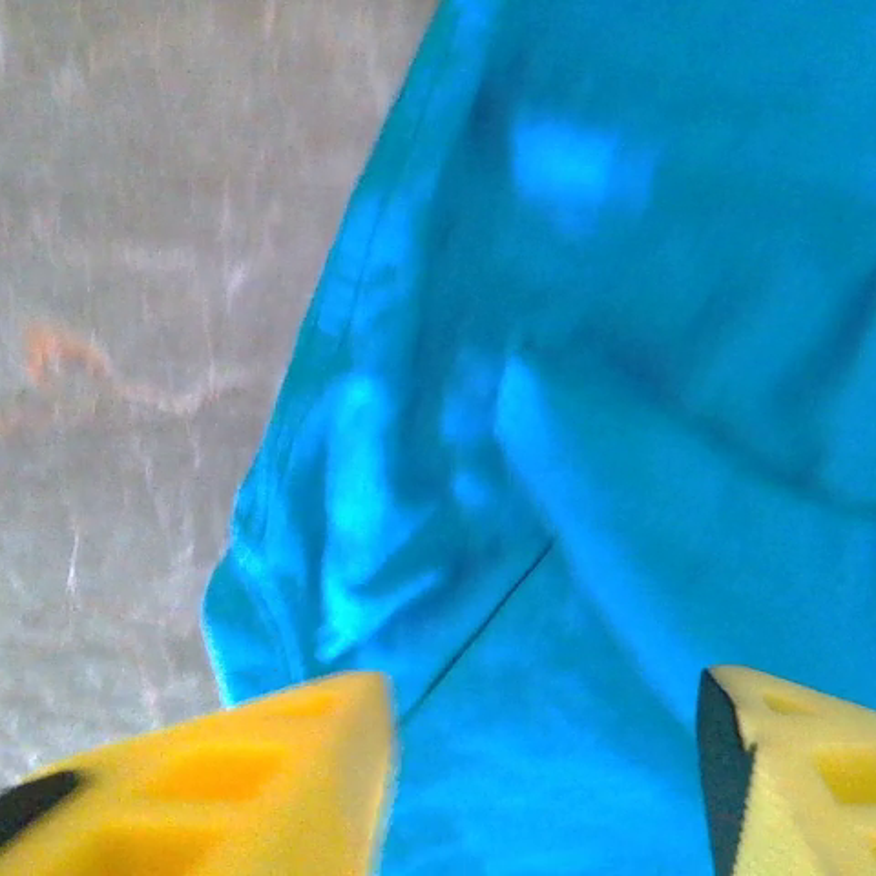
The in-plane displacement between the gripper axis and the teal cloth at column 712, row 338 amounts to 3.6 cm to the right and 2.6 cm up.
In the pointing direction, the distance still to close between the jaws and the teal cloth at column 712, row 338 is 7.6 cm.
